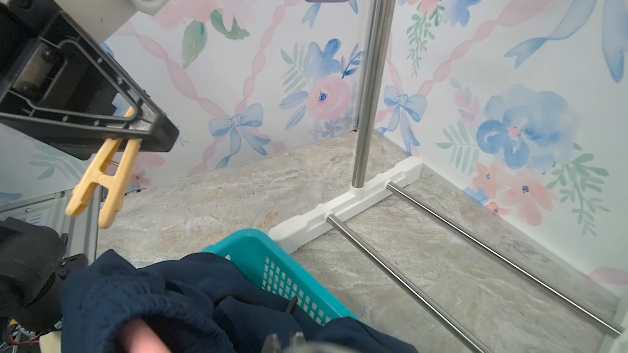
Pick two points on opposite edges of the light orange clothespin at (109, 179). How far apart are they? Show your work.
True size: about 2.4 cm
Edge pixels: (86, 169), (127, 187)
Apparent size = sqrt((127 - 86)^2 + (187 - 169)^2) = 45 px
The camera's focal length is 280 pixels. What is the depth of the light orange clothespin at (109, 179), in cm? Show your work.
Distance from the camera = focal length * true size / apparent size = 280 * 2.4 / 45 = 14.9 cm
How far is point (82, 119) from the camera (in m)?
0.158
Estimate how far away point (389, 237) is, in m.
0.508
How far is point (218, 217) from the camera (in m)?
0.549
